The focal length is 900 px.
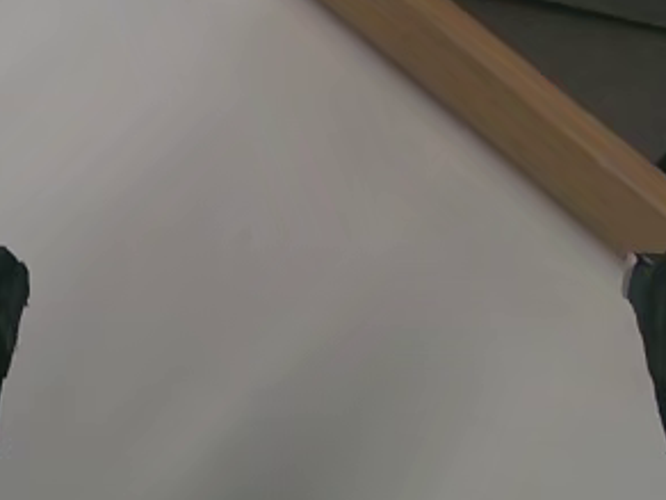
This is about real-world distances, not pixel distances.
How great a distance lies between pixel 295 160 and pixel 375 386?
0.060 metres

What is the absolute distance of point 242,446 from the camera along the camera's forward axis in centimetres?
19.8

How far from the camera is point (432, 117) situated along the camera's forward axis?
0.243m

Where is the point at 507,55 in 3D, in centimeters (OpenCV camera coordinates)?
(4.3, -4.8, 22.6)

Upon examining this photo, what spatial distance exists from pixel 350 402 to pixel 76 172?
8.5 centimetres

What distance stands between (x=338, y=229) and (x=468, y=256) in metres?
0.033

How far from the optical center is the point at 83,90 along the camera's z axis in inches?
8.74

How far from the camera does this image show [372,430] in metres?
0.205

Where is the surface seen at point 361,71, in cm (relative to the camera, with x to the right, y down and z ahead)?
(0.7, -4.8, 24.4)

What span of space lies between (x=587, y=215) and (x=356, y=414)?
0.080 metres

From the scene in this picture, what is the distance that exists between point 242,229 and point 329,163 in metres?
0.030

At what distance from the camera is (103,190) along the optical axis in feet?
0.700

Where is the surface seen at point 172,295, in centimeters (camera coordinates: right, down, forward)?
(-3.7, 1.1, 20.7)

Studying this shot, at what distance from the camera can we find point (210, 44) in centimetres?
23.5

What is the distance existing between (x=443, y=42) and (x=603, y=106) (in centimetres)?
4.2

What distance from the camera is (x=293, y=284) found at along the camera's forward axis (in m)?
0.215

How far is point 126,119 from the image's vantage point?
0.726ft

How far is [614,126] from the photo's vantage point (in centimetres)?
22.4
